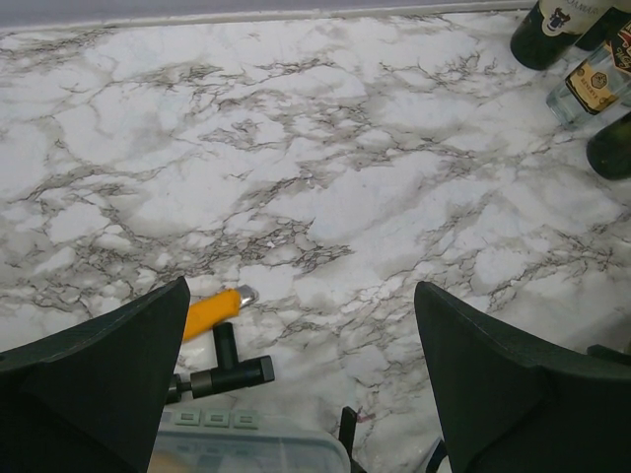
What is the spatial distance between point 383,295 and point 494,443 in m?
0.337

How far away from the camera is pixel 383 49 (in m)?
0.518

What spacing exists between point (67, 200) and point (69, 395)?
1.309ft

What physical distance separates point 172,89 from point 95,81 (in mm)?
88

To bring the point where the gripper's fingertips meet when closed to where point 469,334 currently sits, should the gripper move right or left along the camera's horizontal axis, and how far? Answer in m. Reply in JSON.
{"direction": "right", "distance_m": 0.045}

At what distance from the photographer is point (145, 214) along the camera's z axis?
1.348 feet

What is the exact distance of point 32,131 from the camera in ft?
1.379

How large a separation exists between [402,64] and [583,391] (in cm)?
53.2

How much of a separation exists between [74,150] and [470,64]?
51.3 centimetres

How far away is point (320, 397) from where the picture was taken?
1.254 ft

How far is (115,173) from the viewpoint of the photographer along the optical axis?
1.375ft

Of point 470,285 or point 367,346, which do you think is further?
point 470,285

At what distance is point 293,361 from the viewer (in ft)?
1.275

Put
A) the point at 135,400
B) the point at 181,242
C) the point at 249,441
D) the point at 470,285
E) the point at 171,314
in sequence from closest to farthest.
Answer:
the point at 135,400, the point at 171,314, the point at 249,441, the point at 181,242, the point at 470,285

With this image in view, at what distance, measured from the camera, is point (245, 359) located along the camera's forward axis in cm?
38.3

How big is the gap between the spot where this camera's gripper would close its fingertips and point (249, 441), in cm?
15.9

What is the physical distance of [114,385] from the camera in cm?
9.4

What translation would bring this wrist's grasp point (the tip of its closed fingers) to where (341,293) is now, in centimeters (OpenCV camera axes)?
(3.1, 3.7, 26.6)

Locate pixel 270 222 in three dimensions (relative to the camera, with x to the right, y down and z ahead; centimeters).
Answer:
(-5.3, -2.1, 42.7)

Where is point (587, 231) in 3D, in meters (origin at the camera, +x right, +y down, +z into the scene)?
(0.336, -0.013, 0.479)

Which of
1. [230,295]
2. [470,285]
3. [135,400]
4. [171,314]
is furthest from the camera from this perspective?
[470,285]

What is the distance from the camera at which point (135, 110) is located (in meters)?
0.444

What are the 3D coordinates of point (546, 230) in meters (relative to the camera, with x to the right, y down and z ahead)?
(0.280, -0.014, 0.472)

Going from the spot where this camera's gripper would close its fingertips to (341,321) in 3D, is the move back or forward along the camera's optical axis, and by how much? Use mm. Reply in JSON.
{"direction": "forward", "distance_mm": 257}

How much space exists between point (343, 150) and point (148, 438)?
398mm

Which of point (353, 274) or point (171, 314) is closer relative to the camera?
point (171, 314)

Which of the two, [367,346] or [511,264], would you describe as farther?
[511,264]
